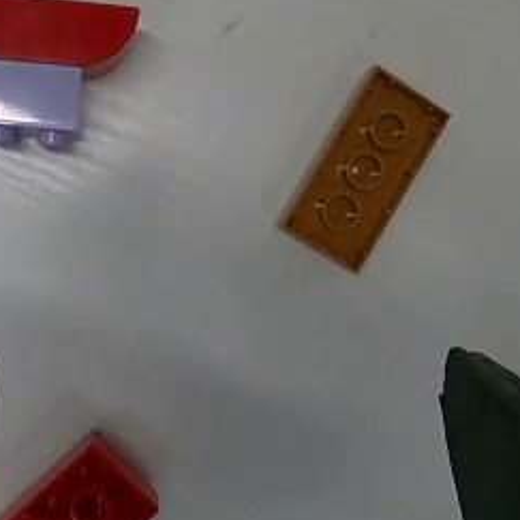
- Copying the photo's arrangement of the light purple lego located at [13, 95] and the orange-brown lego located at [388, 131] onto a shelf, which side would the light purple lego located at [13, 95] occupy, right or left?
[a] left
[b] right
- a
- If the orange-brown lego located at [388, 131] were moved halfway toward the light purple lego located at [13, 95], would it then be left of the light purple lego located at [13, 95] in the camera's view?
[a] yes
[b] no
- b
